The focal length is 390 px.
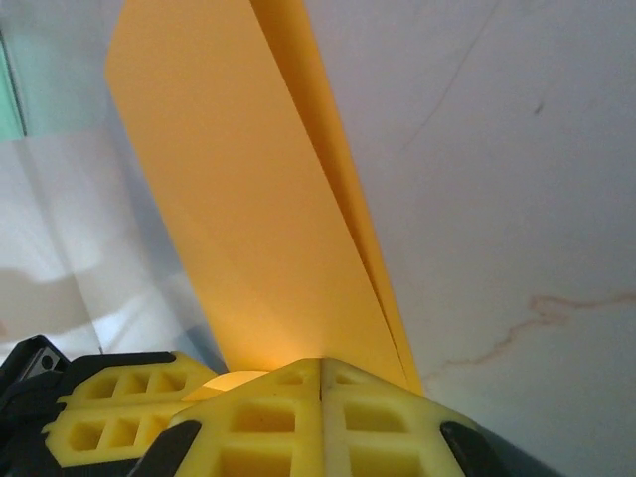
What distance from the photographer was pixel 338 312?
8.3 cm

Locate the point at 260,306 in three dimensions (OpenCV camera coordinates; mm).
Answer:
(-16, 19, 111)

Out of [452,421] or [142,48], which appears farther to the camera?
[142,48]

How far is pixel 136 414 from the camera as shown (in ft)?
0.422

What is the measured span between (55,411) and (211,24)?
13.2cm

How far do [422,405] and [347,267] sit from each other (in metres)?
0.028

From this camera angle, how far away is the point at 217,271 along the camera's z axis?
12.7cm

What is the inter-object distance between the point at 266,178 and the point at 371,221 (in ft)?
0.099

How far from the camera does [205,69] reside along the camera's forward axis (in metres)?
0.090

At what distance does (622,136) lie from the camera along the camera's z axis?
0.122ft

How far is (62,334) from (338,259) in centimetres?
72.6

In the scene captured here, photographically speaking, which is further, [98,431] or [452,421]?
[98,431]

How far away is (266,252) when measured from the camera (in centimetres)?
9.8

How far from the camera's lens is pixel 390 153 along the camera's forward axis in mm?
59

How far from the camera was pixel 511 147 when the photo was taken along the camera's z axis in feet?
0.149

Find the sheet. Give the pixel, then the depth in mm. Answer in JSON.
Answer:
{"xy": [239, 229], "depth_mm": 105}

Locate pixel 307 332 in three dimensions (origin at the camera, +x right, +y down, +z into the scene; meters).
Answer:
(-0.002, 0.023, 0.096)

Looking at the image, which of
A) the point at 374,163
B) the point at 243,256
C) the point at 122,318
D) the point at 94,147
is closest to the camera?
the point at 374,163
